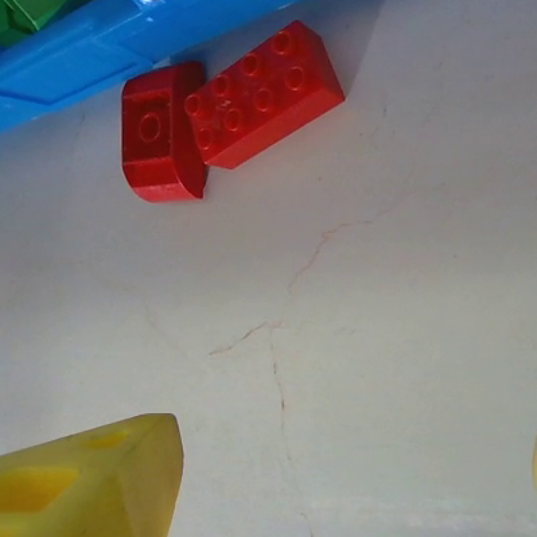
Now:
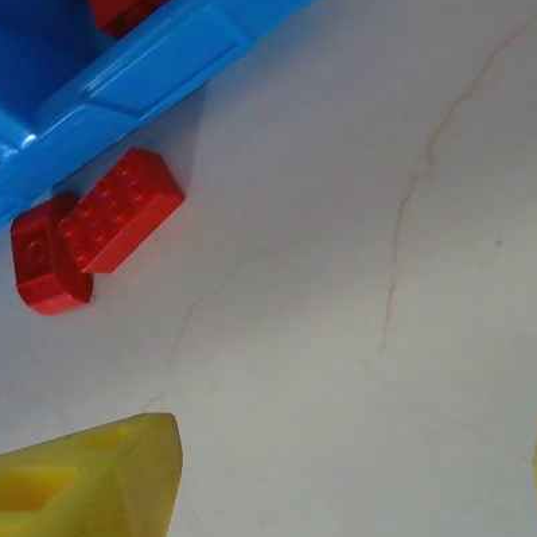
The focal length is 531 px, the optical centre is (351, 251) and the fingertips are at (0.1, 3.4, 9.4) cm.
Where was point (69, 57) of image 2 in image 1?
out of view
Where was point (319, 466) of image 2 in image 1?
[457, 451]
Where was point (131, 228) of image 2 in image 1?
[275, 123]
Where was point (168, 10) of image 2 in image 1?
out of view
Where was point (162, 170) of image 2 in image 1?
[323, 57]
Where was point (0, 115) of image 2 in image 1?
out of view
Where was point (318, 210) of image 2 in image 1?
[524, 154]
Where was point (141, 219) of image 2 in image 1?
[290, 115]
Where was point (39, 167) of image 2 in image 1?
[182, 24]
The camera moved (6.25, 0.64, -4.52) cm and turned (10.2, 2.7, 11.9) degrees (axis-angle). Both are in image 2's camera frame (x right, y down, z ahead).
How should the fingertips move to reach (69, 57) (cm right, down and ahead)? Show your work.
Same point in image 1: out of view, so can't triangulate
Depth ≈ 27.2 cm
Right of the camera ≈ -14.6 cm
Down from the camera ≈ -10.1 cm
Offset = (right, down, depth) − fingertips = (-14.6, -10.1, 27.2) − (0.1, 3.4, 9.4) = (-14.7, -13.5, 17.8) cm
Would the fingertips close on that exact spot? no
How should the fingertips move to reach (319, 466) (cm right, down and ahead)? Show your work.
Same point in image 1: (457, 451)
Lens distortion: small
Corrected for the turn = (457, 451) rotated by (-10.2, -2.7, -11.9) degrees = (491, 538)
Shift in x = 491 − 319 = 172 px
Pixels from centre = 491 − 351 = 140 px
Depth = (focal length × move right − pixels from centre × move ahead) / shift = (531 × 6.25 − 140 × (-4.52)) / 172 = (3318.75 − (-632.8)) / 172 = 3951.55 / 172 = 23.0 cm
Right of the camera = (x − centre x) × depth / focal length = (319 − 351) × 23.0 / 531 = -1.4 cm
Down from the camera = (y − centre y) × depth / focal length = (466 − 251) × 23.0 / 531 = 9.3 cm
Offset = (right, down, depth) − fingertips = (-1.4, 9.3, 23.0) − (0.1, 3.4, 9.4) = (-1.5, 5.9, 13.6) cm
Would the fingertips close on that exact spot? no
